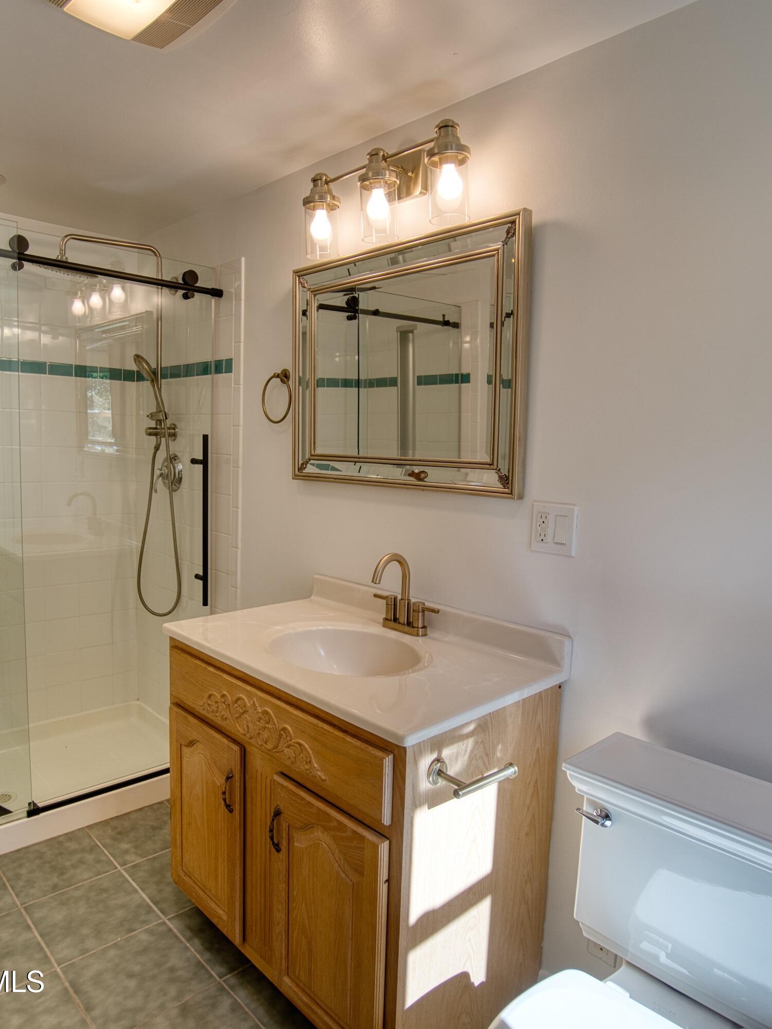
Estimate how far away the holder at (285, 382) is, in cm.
225.3
